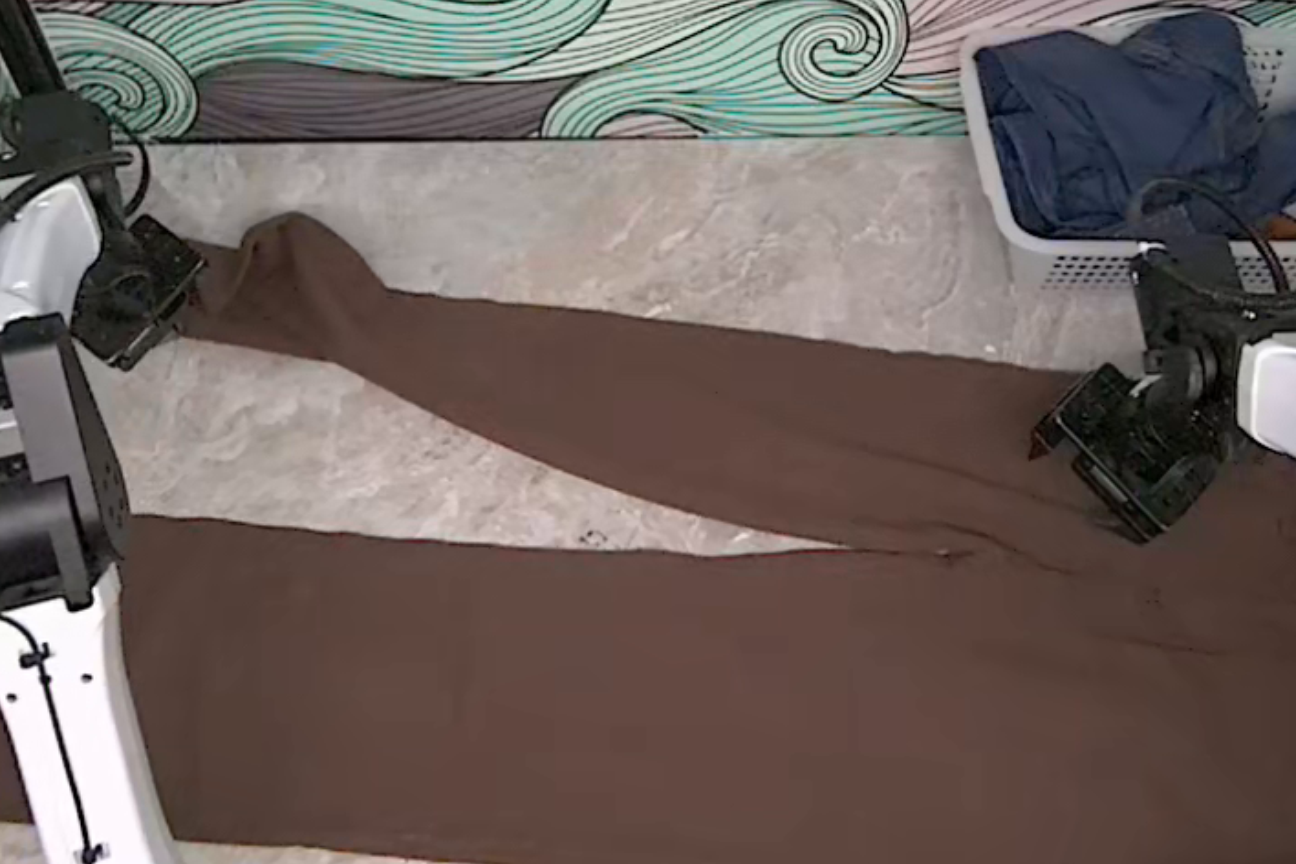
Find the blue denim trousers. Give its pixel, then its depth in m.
(1152, 127), 1.148 m
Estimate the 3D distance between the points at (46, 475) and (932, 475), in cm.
63.0
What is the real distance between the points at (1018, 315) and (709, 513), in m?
0.329
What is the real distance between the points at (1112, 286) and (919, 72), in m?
0.269
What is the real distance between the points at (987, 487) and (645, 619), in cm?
27.6
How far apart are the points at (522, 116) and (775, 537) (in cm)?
48.7
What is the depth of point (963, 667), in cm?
91.6
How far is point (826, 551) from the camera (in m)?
0.970
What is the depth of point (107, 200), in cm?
82.4
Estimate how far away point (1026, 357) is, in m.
1.099
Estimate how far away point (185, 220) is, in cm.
119.7
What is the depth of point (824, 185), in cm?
123.1
